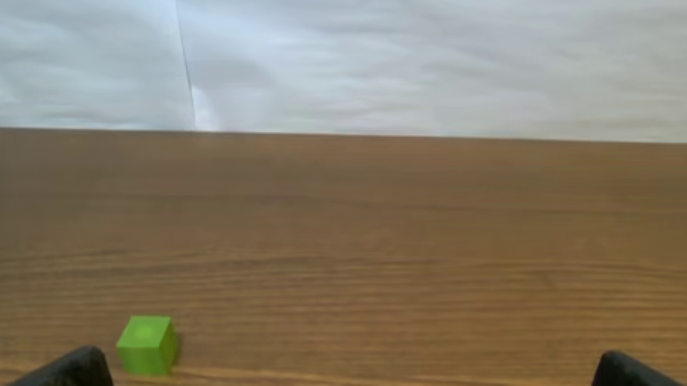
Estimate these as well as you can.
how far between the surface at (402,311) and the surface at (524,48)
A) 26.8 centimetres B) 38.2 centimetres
B) 38.2 centimetres

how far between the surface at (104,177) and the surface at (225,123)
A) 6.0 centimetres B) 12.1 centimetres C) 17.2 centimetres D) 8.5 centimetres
C) 17.2 centimetres

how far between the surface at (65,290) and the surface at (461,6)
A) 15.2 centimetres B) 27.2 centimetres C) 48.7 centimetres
C) 48.7 centimetres

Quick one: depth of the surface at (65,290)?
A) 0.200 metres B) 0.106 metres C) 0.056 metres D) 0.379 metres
D) 0.379 metres

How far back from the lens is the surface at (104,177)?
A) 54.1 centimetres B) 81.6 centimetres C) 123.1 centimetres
A) 54.1 centimetres

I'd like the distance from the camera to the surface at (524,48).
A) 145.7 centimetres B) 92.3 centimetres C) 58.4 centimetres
C) 58.4 centimetres

